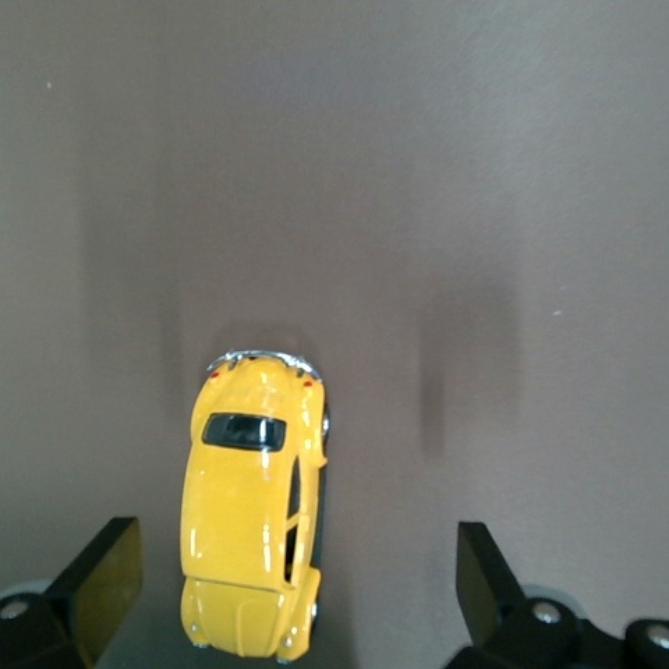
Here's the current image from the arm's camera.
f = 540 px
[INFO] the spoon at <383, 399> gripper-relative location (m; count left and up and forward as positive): Can't see any spoon
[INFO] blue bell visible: No
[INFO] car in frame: Yes
